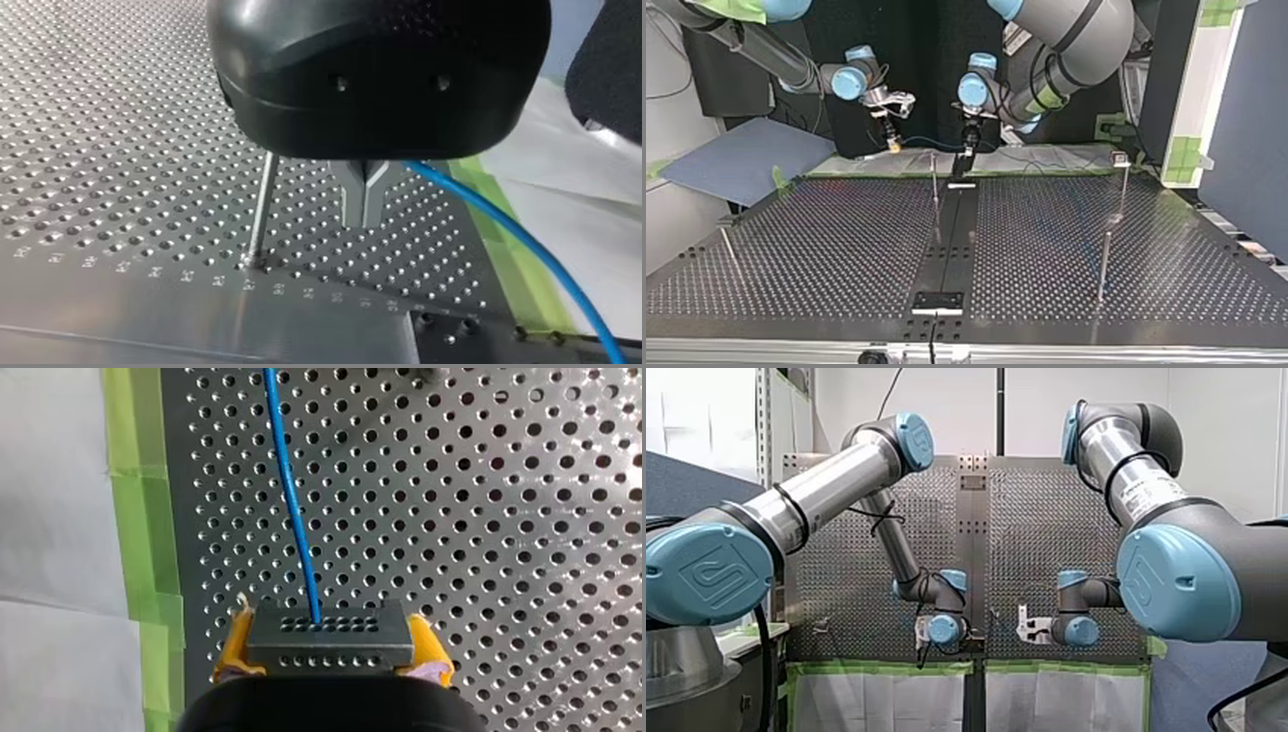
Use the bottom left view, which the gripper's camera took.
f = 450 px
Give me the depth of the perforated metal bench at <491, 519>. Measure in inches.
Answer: About 11.8 in
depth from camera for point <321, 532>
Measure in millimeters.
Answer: About 328 mm
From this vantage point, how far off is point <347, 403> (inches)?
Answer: About 12.0 in
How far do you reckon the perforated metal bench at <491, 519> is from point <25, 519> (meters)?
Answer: About 0.377 m
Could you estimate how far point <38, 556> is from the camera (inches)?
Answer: About 15.6 in
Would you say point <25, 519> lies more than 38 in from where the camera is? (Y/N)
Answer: N
